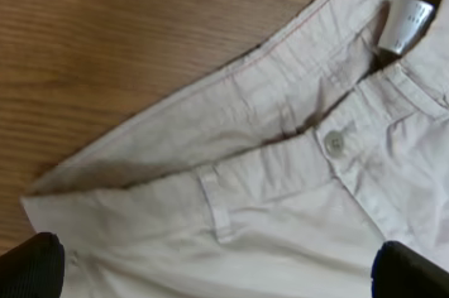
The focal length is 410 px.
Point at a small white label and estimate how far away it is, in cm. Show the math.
Location: (410, 10)
Edges: (388, 18), (421, 32)
Size in the image = √((421 − 388)² + (32 − 18)²) = 36 px
Actual size ≈ 2.6 cm
Distance from the camera = focal length × actual size / size in the image = 410 × 2.6 / 36 = 29.6 cm
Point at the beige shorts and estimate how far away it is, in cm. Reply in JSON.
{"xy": [311, 158], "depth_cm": 31.1}
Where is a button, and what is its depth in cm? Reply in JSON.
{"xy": [334, 139], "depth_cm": 30.8}
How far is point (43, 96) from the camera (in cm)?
29.4
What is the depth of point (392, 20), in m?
0.31
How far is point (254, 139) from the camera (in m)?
0.31
